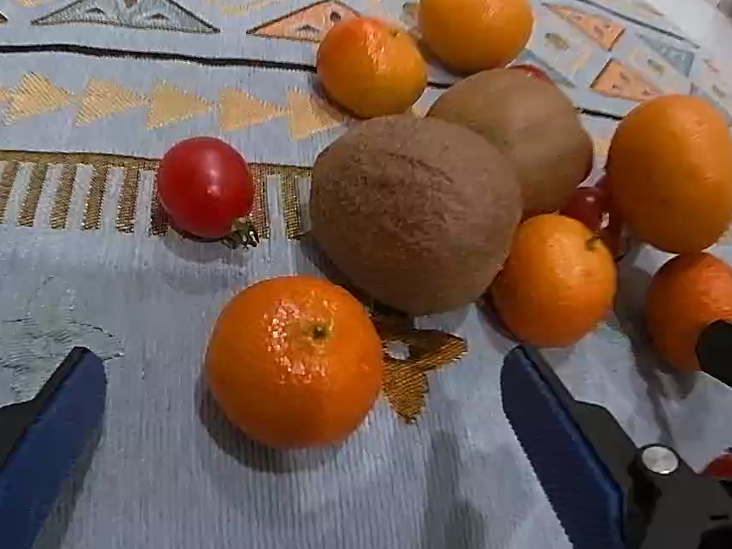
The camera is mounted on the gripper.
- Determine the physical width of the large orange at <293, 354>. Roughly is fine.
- 0.04 m
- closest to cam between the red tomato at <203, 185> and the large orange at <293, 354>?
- the large orange
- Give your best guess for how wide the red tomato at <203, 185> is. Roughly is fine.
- 0.03 m
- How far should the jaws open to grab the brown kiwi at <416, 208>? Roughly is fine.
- 0.06 m
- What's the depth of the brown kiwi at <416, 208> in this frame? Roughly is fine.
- 0.13 m
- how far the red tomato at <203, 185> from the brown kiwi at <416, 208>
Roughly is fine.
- 0.06 m
